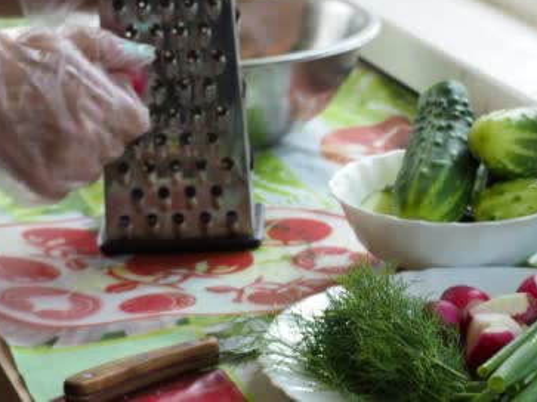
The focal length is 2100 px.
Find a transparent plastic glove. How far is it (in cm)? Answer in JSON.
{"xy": [36, 102], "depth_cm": 130.3}
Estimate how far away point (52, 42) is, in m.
1.308
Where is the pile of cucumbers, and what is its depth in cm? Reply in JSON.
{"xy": [472, 161], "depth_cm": 134.0}
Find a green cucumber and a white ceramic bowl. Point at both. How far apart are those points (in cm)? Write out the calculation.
Green cucumber: pixel (438, 158), depth: about 131.9 cm
White ceramic bowl: pixel (444, 235), depth: about 127.6 cm
Gap in the image plane: about 4.7 cm
Depth gap = 131.9 - 127.6 = 4.3 cm
Total distance = sqrt(gap in the image plane^2 + depth gap^2) = sqrt(4.7^2 + 4.3^2) = 6.4 cm
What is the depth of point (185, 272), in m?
1.354
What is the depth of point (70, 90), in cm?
130.0
